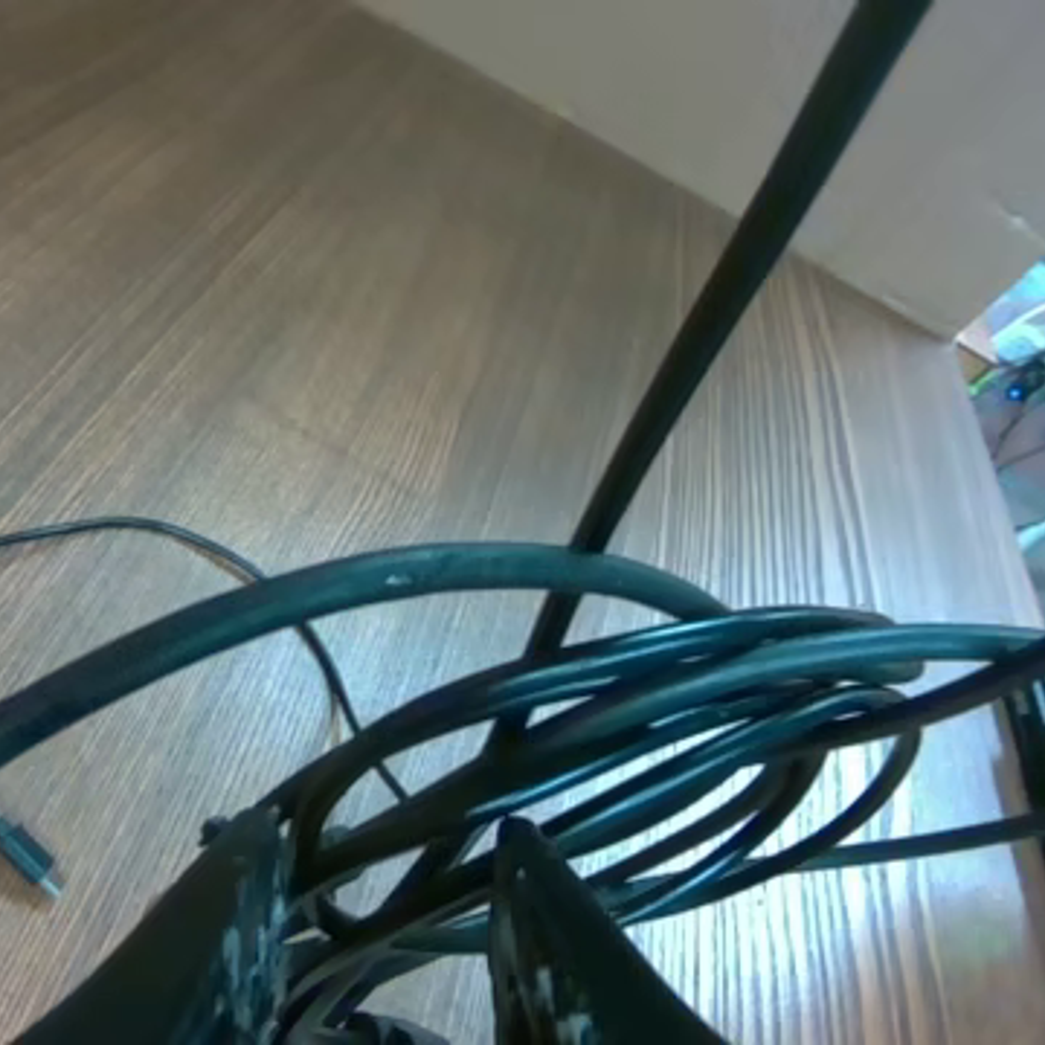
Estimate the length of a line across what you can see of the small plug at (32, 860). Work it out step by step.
True size ≈ 2.3 cm
Endpoints: (4, 833), (60, 888)
Size in the image = sqrt((60 - 4)^2 + (888 - 833)^2) = 78 px
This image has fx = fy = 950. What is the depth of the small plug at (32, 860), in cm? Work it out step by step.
Distance from the camera = focal length * true size / size in the image = 950 * 2.3 / 78 = 28.0 cm
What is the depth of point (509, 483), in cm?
46.8
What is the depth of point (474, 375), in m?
0.511
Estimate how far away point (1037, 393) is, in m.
2.221
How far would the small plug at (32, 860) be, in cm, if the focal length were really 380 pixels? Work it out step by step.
Distance from the camera = focal length * true size / size in the image = 380 * 2.3 / 78 = 11.2 cm
